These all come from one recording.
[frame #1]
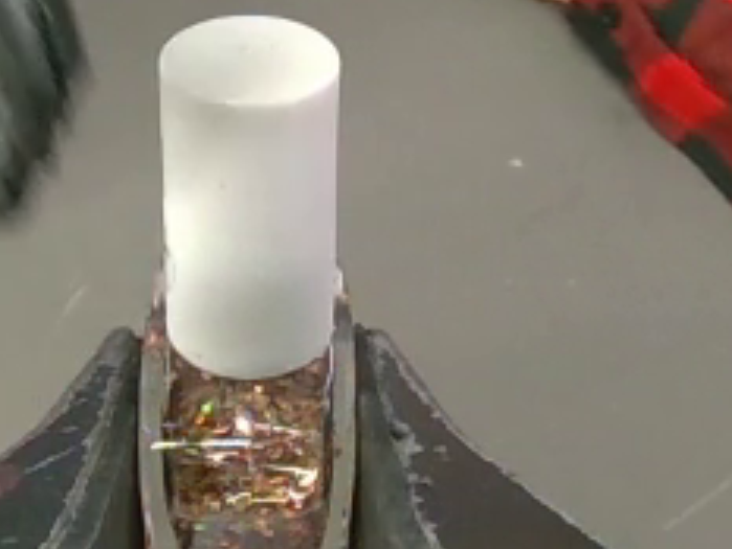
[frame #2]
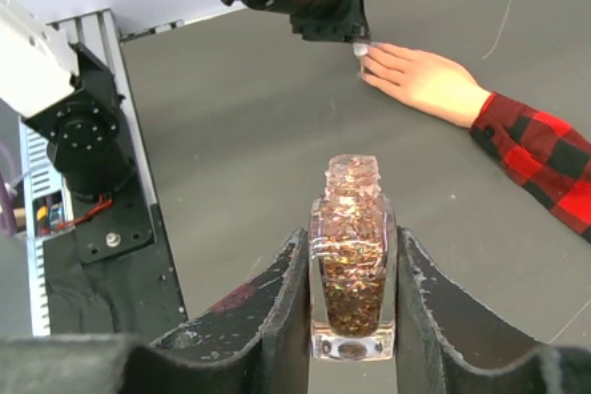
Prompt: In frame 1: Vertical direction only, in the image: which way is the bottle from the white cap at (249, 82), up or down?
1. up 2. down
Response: 2.

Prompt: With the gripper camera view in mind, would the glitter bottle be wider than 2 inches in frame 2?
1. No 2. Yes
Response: 1.

